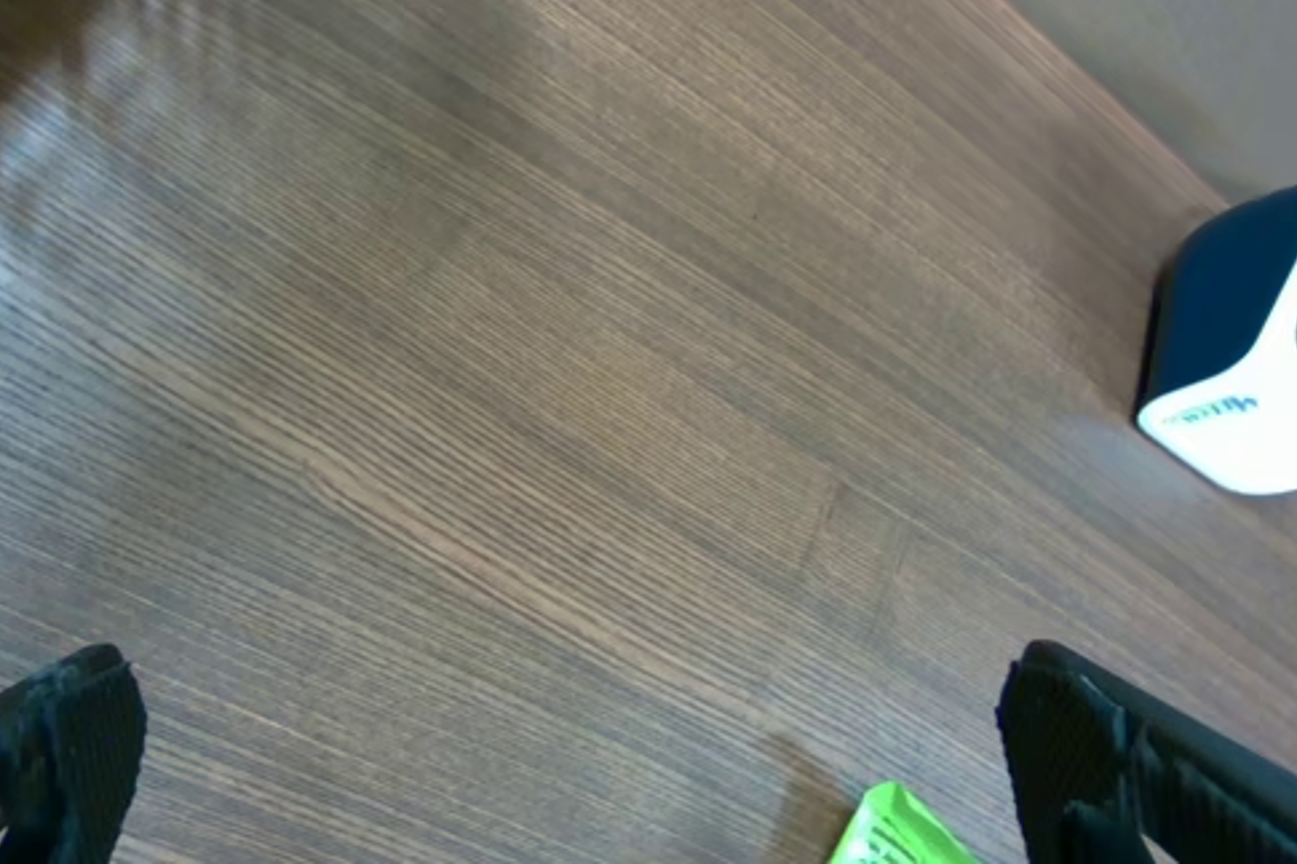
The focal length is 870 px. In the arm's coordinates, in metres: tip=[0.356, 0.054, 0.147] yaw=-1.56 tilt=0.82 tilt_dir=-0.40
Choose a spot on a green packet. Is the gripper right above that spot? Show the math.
Green packet: at (886, 814)
Going straight down, the gripper lands at: (342, 653)
Offset right in the image ~ 0.169 m
Offset up in the image ~ -0.049 m
Image right, in the arm's axes = (cos(yaw), sin(yaw)) = (cos(-1.56), sin(-1.56)) = (0.011, -1.000)
Image up, in the arm's axes = (-sin(yaw), cos(yaw)) = (1.000, 0.011)
Move = offset right * image right + offset up * image up = 0.169 * (0.011, -1.000) + (-0.049) * (1.000, 0.011) = (-0.047, -0.170) m
Goal = tip + move = (0.356, 0.054) + (-0.047, -0.170) = (0.309, -0.116) m
Distance to move = sqrt((-0.047)**2 + (-0.170)**2) = 0.176 m
Lined up (within 0.02 m)? 0.176 >= 0.02, so no
